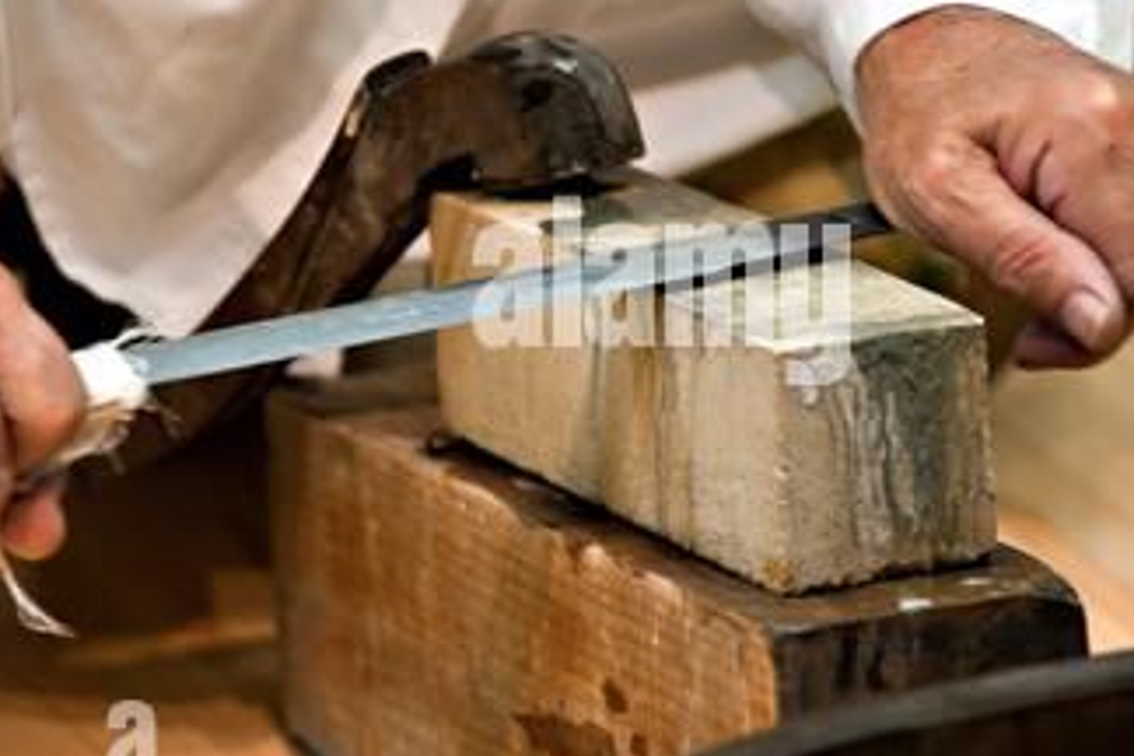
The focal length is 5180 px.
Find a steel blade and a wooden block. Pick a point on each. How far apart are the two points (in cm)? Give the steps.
Steel blade: pixel (495, 295), depth ≈ 138.2 cm
Wooden block: pixel (565, 624), depth ≈ 145.2 cm
Offset in the image plane ≈ 9.3 cm
Depth offset = 145.2 - 138.2 = 7.0 cm
Straight-line distance = √(offset in the image plane² + depth offset²) = √(9.3² + 7.0²) = 11.6 cm
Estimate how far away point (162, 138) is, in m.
1.57
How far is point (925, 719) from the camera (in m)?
1.20
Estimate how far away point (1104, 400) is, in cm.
191.1
